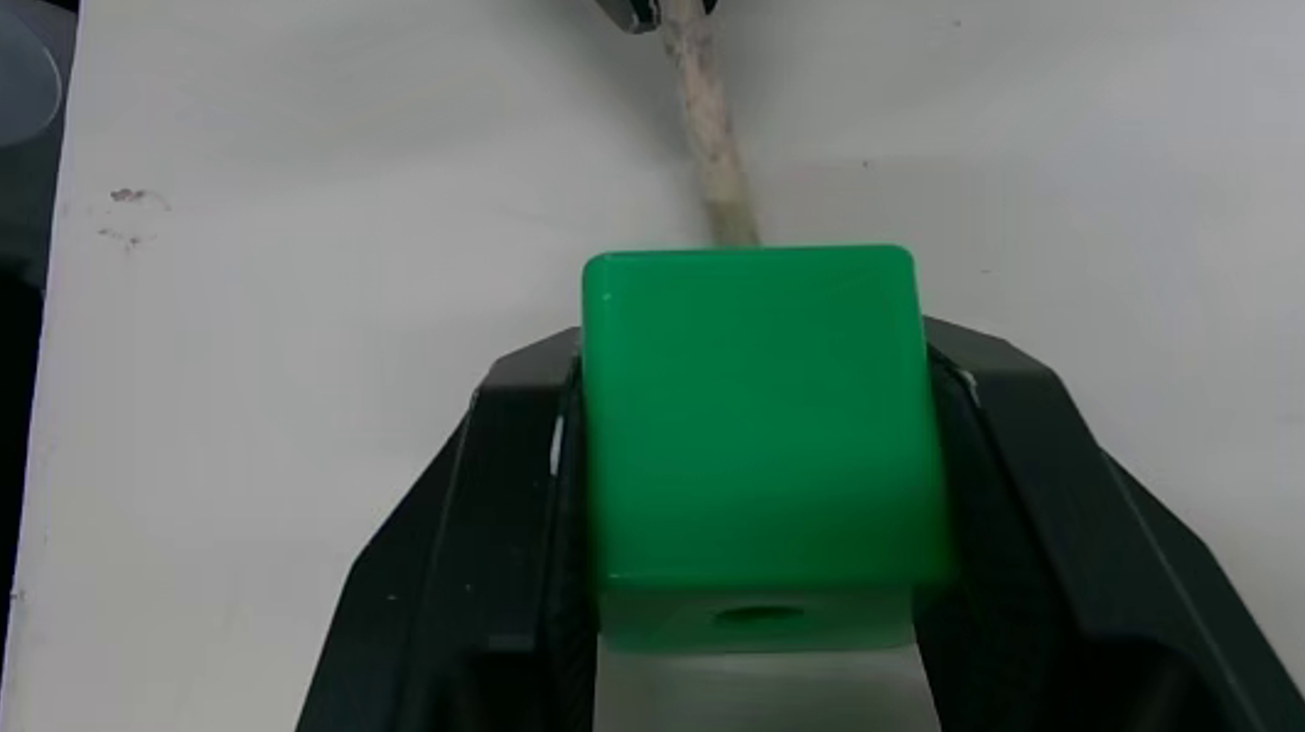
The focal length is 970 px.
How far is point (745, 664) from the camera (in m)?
0.090
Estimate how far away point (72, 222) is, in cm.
11.6
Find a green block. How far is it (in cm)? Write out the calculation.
Location: (763, 431)
Edges: (589, 456), (940, 443)
Apparent size = sqrt((940 - 589)^2 + (456 - 443)^2) = 351 px
Real size ≈ 2.7 cm
Distance = focal length * real size / apparent size = 970 * 2.7 / 351 = 7.5 cm
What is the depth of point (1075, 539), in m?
0.062
